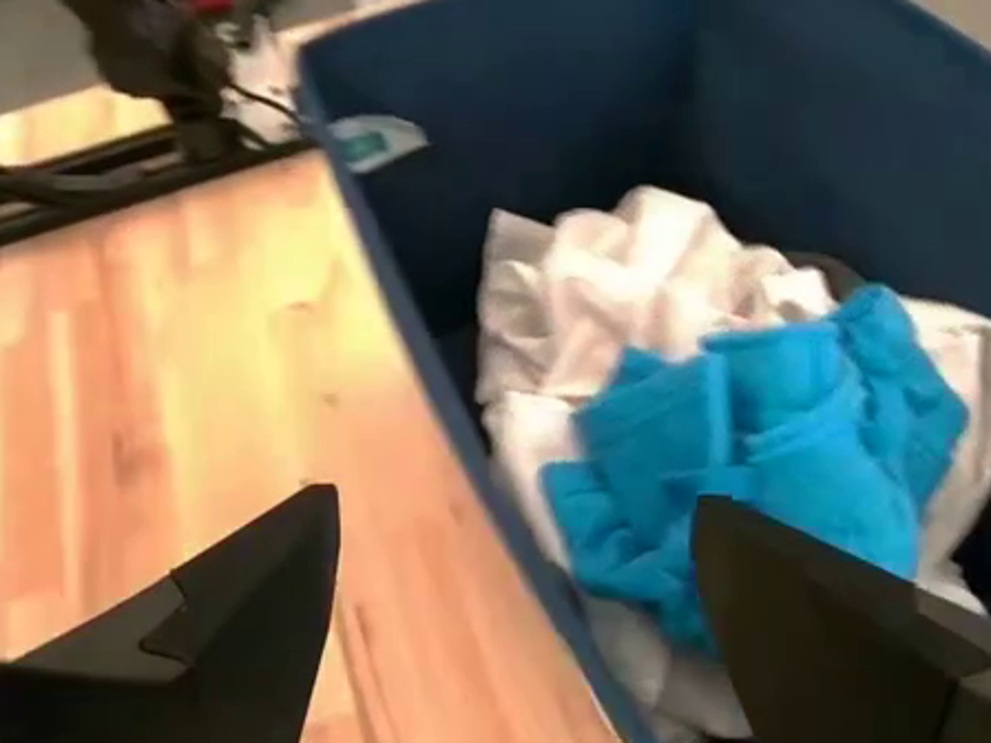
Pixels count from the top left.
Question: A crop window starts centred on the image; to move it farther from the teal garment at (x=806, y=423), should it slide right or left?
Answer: Left

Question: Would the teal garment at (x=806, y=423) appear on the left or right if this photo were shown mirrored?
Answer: Left

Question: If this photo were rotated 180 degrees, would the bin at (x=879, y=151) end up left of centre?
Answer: Yes

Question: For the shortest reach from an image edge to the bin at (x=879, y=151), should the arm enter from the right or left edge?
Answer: Right

